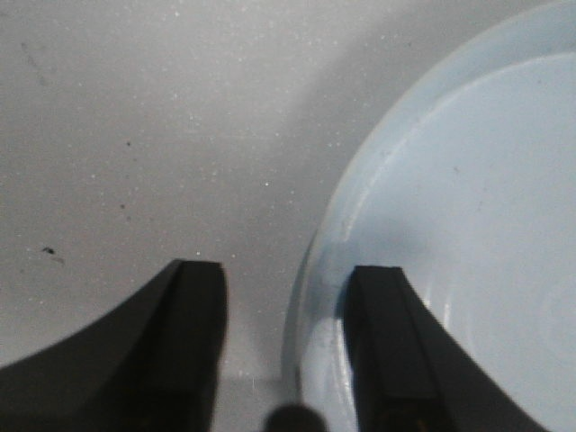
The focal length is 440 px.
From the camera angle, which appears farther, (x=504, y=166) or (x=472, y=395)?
(x=504, y=166)

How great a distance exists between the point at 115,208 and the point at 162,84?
0.119 ft

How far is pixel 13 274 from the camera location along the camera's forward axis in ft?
0.393

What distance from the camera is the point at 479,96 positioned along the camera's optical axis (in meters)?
0.128

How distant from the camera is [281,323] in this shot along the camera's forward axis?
0.129 meters

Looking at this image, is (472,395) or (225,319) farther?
(225,319)

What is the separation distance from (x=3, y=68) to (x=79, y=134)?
0.083ft

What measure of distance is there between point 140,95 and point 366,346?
86 mm

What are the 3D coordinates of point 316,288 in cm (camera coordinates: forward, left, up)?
(12.6, -0.8, -2.6)

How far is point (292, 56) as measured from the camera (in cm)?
12.4

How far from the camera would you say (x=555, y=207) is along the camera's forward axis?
0.436 feet

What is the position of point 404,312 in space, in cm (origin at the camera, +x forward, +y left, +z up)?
(9.4, -2.5, -2.5)

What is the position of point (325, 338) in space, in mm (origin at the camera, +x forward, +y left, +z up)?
(126, -10, -41)

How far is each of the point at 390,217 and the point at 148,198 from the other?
0.068 meters

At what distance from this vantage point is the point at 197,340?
82 millimetres

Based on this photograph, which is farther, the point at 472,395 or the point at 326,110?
the point at 326,110

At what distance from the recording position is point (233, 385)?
0.128 metres

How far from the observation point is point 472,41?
0.127 meters

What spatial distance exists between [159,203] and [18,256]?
4.0cm

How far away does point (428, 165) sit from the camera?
127 millimetres
